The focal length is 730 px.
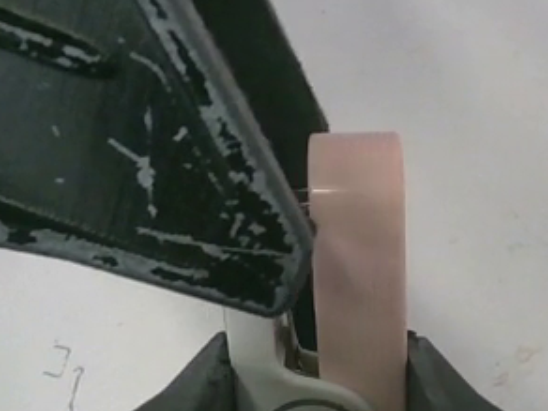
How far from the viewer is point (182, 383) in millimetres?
114

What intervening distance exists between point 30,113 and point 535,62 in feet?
0.861

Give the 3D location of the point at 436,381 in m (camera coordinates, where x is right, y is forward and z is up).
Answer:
(0.025, 0.112, -0.028)

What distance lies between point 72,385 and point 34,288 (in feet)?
0.161

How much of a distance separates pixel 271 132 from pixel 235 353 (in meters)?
0.041

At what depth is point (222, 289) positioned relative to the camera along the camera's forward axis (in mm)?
93

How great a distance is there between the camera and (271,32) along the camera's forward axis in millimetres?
136

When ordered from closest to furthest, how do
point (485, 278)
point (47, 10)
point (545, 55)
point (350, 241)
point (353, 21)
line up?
point (47, 10) → point (350, 241) → point (485, 278) → point (545, 55) → point (353, 21)

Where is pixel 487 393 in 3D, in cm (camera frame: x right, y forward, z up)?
(7.8, 26.0, -6.9)

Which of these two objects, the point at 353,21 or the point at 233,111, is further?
the point at 353,21

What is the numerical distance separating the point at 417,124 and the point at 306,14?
0.260ft

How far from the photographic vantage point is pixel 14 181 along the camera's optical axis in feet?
0.292

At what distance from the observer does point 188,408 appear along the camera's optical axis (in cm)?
10.1

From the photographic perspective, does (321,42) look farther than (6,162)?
Yes

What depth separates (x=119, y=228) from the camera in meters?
0.090

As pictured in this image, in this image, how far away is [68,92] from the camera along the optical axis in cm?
8.5

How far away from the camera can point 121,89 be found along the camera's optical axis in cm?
8.5

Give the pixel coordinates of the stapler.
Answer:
[353, 316]
